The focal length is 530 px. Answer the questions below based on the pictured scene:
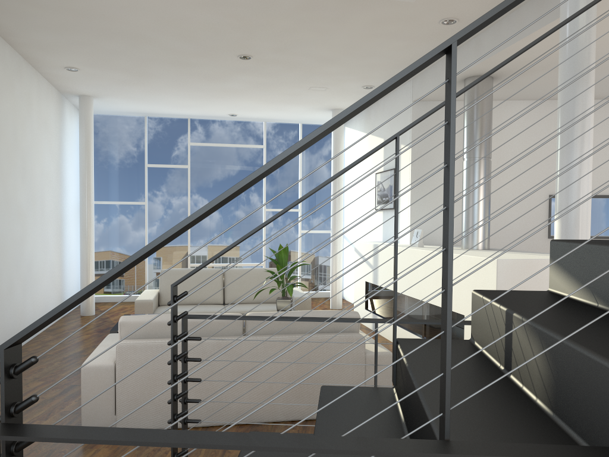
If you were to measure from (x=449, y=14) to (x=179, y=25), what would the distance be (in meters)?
1.82

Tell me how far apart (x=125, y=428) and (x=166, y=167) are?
6.40 meters

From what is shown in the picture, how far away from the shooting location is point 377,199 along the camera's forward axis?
19.3ft

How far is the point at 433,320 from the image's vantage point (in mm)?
1835

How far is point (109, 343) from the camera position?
3.00 meters

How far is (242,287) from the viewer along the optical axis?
5.35 meters

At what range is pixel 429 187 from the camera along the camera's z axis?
501 cm

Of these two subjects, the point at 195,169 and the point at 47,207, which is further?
the point at 195,169

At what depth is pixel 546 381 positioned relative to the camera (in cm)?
108

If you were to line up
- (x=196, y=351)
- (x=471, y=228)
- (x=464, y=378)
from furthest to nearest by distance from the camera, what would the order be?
(x=471, y=228) > (x=196, y=351) > (x=464, y=378)

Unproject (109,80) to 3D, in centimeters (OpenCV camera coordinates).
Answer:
(-189, -156, 510)

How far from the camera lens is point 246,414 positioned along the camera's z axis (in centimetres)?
272

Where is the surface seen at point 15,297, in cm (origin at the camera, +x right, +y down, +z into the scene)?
(-232, 44, 422)

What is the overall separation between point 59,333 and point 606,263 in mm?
4743

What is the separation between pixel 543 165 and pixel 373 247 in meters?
1.75

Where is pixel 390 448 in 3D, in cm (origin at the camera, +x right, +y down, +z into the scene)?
(13, 31, 79)

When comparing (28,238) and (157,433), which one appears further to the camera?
(28,238)

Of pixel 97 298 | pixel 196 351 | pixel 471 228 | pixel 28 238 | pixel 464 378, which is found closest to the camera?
pixel 464 378

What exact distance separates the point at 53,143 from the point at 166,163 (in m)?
1.74

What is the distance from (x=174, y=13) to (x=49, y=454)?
2.69 m

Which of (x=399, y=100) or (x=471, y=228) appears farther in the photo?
(x=399, y=100)

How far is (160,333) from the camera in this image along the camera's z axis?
2702 millimetres

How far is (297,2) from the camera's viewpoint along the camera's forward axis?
10.7 ft
